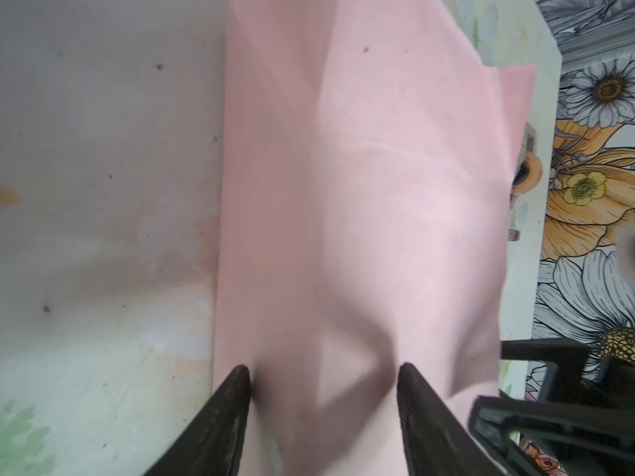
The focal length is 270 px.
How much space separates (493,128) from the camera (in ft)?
0.342

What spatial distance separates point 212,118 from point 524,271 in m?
0.519

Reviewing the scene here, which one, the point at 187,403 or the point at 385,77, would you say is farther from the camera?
the point at 187,403

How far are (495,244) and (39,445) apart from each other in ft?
0.662

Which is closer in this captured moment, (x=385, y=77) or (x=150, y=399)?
(x=385, y=77)

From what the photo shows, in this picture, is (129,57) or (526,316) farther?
(526,316)

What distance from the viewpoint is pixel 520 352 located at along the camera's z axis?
16.5 cm

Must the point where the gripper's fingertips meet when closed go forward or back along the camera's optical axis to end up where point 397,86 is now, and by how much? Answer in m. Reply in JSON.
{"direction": "back", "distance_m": 0.028}

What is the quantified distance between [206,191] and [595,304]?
2.244ft

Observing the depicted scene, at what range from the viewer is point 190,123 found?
0.401ft

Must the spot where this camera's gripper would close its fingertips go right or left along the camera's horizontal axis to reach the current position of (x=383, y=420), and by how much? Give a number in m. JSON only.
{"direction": "right", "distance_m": 0.022}

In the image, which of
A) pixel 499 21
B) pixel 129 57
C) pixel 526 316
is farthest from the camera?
pixel 526 316

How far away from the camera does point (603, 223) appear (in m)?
0.475

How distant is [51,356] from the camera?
104 mm

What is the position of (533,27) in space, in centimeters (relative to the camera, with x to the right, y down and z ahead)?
(31.2, -28.3, 36.5)

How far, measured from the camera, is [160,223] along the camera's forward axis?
120 millimetres

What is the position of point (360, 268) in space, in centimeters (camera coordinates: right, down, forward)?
(1.3, 0.8, 7.9)

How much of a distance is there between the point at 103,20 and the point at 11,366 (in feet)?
0.401

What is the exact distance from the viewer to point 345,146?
63 mm

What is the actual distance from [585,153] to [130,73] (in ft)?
2.337

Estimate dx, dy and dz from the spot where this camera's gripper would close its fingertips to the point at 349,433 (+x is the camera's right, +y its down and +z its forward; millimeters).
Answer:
(8, 11, -9)

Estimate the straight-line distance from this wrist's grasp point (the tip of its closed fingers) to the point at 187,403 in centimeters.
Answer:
8.1

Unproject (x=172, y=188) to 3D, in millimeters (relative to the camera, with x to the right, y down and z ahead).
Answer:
(-65, -21, 121)

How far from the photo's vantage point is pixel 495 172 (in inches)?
4.35

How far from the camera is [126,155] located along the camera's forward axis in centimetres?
11.0

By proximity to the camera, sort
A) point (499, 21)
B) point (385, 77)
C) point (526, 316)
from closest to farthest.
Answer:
point (385, 77) < point (499, 21) < point (526, 316)

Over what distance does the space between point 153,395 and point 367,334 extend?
4.16 inches
